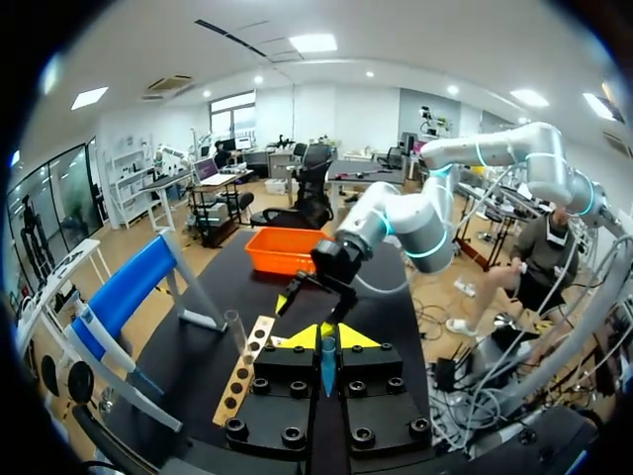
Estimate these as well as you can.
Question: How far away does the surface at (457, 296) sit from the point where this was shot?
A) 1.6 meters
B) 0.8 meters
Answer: A

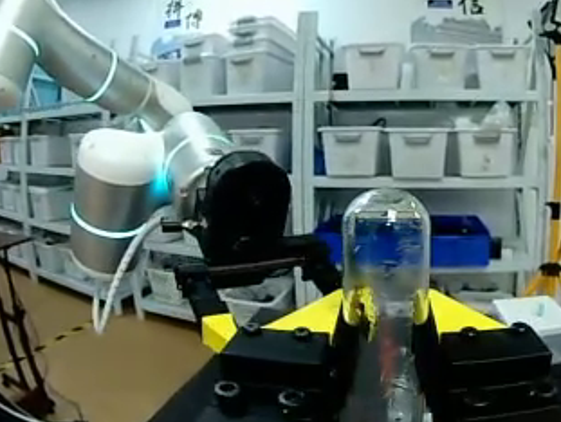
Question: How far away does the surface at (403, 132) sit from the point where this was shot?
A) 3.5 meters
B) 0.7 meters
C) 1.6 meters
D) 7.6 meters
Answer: C

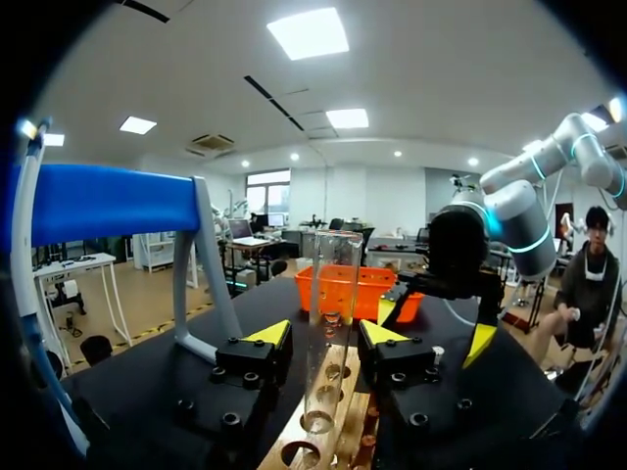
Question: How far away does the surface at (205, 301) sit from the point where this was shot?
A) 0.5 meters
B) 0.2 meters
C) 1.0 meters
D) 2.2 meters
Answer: D

